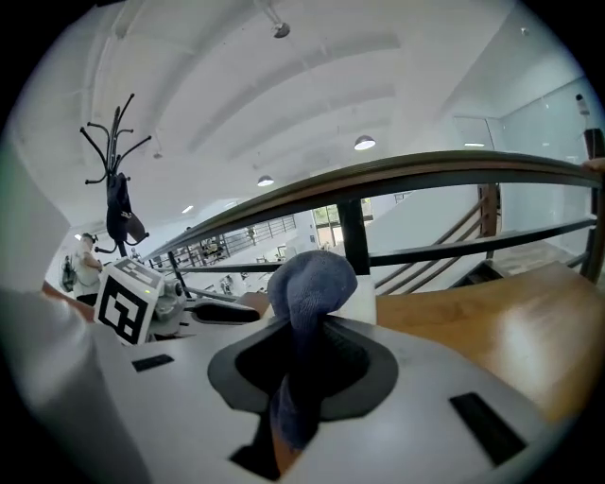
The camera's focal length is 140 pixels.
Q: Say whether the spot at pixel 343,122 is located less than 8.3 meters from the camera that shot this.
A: yes
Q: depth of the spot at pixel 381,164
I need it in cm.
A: Looks like 25.5 centimeters.
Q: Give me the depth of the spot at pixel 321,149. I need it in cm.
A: Around 589.4 centimeters.
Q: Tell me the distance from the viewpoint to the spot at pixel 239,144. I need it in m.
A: Roughly 4.264 meters.
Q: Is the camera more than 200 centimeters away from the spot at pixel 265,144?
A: yes
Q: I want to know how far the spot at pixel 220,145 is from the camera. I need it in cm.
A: The depth is 393.6 centimeters.
